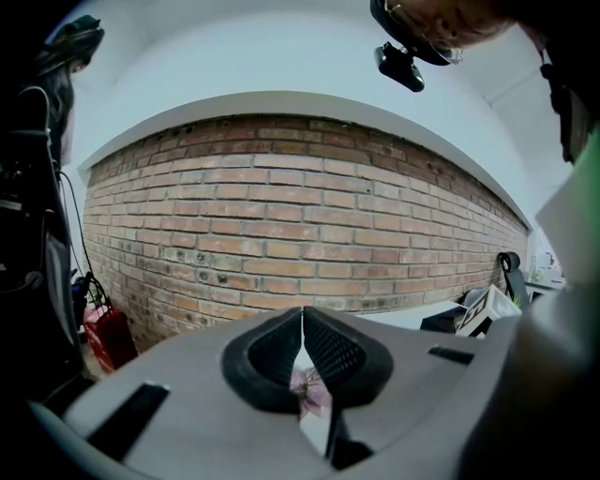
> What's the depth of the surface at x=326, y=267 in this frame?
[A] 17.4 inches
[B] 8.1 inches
A
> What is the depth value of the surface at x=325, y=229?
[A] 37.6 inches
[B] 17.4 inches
B
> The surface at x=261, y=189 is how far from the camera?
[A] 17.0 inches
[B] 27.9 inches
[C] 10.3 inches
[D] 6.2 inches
A
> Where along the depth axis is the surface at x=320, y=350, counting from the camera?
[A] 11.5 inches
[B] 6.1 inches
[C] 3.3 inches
C
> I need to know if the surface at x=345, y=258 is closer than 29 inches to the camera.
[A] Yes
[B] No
A
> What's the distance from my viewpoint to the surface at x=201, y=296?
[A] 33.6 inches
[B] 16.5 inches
B
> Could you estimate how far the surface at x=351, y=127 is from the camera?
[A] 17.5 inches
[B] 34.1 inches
A
